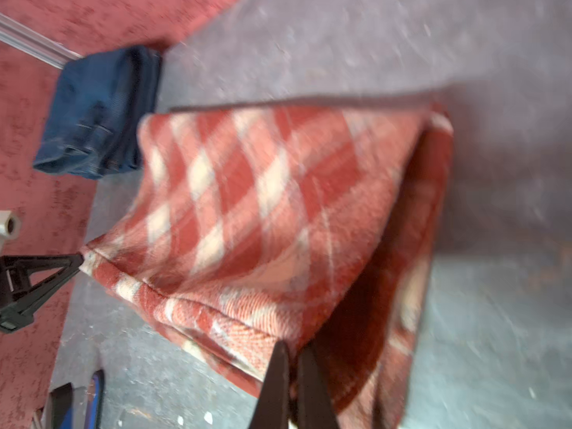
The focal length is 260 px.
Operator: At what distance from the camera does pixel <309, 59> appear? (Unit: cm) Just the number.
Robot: 25.5
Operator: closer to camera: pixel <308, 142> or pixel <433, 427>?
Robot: pixel <433, 427>
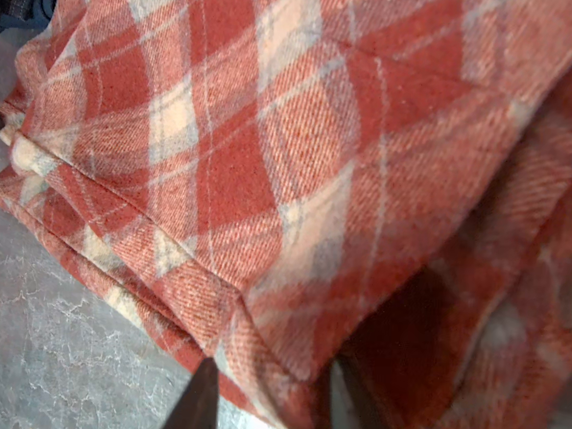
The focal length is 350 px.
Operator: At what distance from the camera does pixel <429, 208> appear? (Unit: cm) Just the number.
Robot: 10.3
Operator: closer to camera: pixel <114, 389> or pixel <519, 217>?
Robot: pixel <519, 217>
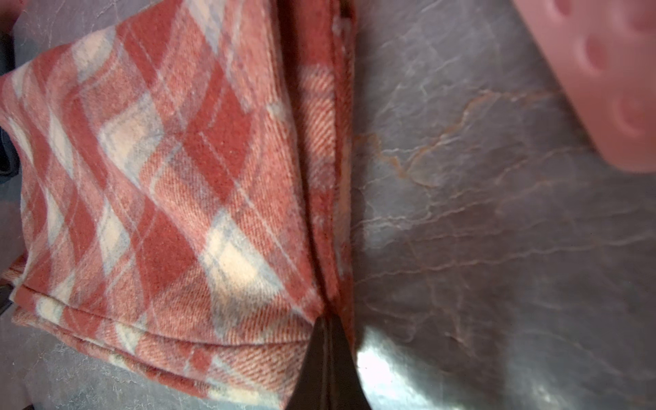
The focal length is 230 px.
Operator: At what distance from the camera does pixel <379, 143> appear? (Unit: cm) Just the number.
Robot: 9.9
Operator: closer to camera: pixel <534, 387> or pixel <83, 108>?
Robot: pixel <534, 387>
